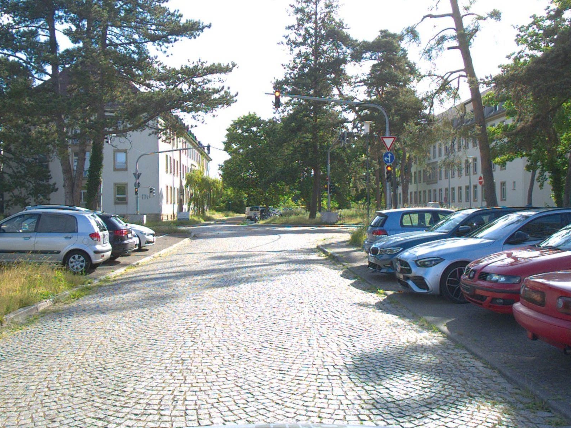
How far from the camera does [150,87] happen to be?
117 ft

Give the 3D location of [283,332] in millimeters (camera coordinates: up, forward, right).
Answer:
(-1408, 7179, -24)

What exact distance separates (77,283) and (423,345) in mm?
7801

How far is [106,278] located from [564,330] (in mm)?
10560

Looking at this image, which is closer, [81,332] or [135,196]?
[81,332]

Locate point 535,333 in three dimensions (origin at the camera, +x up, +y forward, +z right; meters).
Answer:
(-1.15, 5.89, 2.52)

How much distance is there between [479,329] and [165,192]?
201 ft

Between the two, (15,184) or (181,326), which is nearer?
(181,326)

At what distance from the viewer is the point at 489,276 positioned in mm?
7886

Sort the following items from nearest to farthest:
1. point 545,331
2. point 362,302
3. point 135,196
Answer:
point 545,331 → point 362,302 → point 135,196

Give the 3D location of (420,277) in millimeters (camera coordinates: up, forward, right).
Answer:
(-1031, 9913, 2309)

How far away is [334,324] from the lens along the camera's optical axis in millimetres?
7806

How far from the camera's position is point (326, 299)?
9.81 m

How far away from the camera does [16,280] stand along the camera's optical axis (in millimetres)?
9593

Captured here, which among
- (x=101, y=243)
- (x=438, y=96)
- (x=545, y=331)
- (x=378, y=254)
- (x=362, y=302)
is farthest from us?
(x=438, y=96)

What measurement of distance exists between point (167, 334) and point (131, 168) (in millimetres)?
57537

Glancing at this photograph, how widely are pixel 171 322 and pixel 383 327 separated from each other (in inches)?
110

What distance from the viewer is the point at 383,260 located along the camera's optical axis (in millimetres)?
12461

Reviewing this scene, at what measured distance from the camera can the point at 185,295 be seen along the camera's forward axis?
10.1m

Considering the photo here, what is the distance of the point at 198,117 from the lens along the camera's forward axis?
35.7m

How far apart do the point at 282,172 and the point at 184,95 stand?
24.7 m

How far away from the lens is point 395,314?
29.0 feet

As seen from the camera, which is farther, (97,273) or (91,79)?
(91,79)
